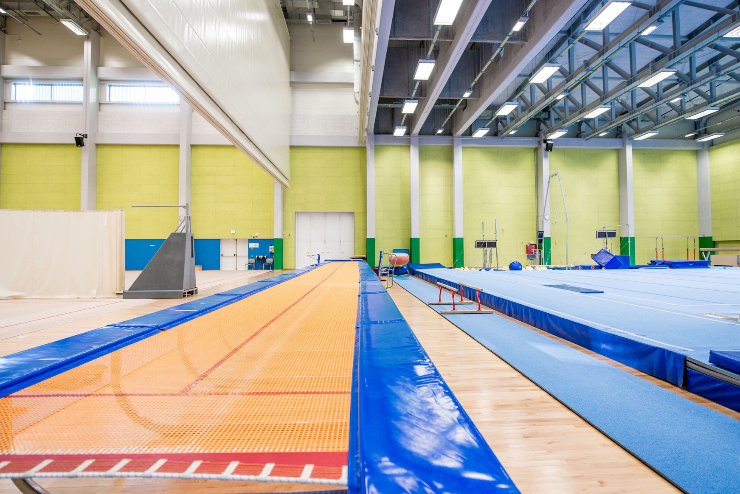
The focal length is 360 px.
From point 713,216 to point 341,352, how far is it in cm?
2078

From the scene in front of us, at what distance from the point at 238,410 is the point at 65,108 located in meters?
19.4

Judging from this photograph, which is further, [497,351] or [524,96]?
[524,96]

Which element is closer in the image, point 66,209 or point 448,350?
point 448,350

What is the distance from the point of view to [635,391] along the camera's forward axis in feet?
7.80

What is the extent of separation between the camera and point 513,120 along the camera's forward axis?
51.0 feet

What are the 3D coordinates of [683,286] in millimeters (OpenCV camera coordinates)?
(5967, 754, 6659)

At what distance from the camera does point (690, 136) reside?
16.1m

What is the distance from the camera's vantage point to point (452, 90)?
40.1ft

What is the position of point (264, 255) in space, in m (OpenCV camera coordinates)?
(-4.62, 0.38, 16.09)

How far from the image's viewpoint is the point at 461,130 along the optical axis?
14954 mm

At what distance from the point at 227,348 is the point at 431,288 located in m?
7.10

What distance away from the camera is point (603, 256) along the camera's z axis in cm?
1258

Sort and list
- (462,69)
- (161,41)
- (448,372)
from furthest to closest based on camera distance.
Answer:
1. (462,69)
2. (161,41)
3. (448,372)

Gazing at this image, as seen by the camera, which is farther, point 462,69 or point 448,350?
point 462,69

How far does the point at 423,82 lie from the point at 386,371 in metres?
12.8

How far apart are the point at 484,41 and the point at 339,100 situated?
27.1 feet

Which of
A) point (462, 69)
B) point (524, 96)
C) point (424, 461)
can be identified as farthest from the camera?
point (524, 96)

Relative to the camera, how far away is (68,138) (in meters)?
15.3

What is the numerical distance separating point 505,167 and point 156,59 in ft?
47.3

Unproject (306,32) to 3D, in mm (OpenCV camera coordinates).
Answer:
(-2713, -9327, 15648)

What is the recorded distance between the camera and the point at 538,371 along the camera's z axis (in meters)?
2.89

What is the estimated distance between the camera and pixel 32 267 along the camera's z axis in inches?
295
